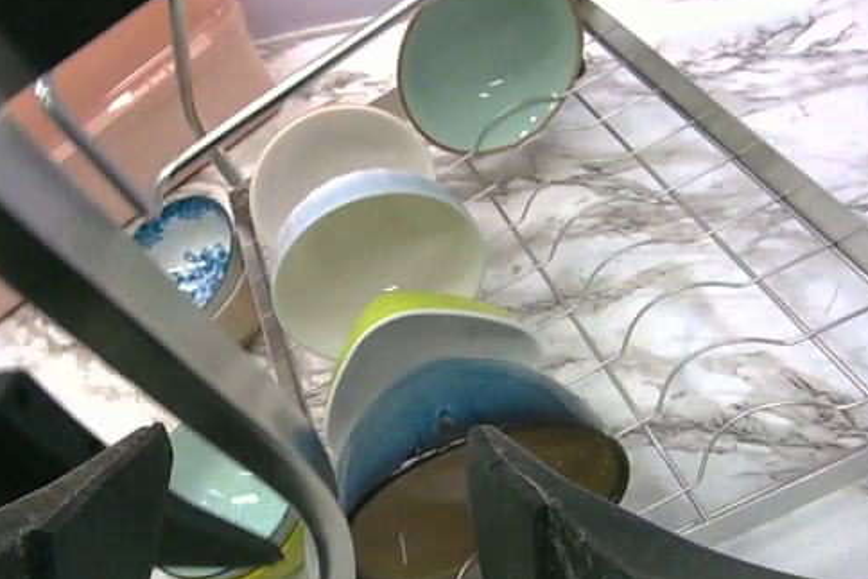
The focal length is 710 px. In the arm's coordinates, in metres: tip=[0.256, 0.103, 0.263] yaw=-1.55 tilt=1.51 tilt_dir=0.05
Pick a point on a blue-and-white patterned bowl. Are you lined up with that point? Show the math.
Blue-and-white patterned bowl: at (189, 239)
Where the gripper would land if lowered straight down: (313, 443)
Gap right in the picture ≈ -0.213 m
Gap up in the picture ≈ 0.325 m
Picture right, in the arm's axes = (cos(yaw), sin(yaw)) = (cos(-1.55), sin(-1.55)) = (0.021, -1.000)
Picture up, in the arm's axes = (-sin(yaw), cos(yaw)) = (1.000, 0.021)
Move = gap right * picture right + gap up * picture up = -0.213 * (0.021, -1.000) + 0.325 * (1.000, 0.021) = (0.321, 0.220) m
Target = tip + move = (0.256, 0.103) + (0.321, 0.220) = (0.577, 0.323) m
Distance to move = sqrt(0.321^2 + 0.220^2) = 0.389 m
Lined up (within 0.02 m)? 0.389 >= 0.02, so no
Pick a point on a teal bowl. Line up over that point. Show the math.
Teal bowl: at (492, 51)
Where the gripper would land if lowered straight down: (313, 443)
Gap right in the picture ≈ 0.043 m
Gap up in the picture ≈ 0.350 m
Picture right, in the arm's axes = (cos(yaw), sin(yaw)) = (cos(-1.55), sin(-1.55)) = (0.021, -1.000)
Picture up, in the arm's axes = (-sin(yaw), cos(yaw)) = (1.000, 0.021)
Move = gap right * picture right + gap up * picture up = 0.043 * (0.021, -1.000) + 0.350 * (1.000, 0.021) = (0.351, -0.036) m
Target = tip + move = (0.256, 0.103) + (0.351, -0.036) = (0.607, 0.067) m
Distance to move = sqrt(0.351^2 + (-0.036)^2) = 0.353 m
Already lined up (within 0.02 m)? 0.353 >= 0.02, so no
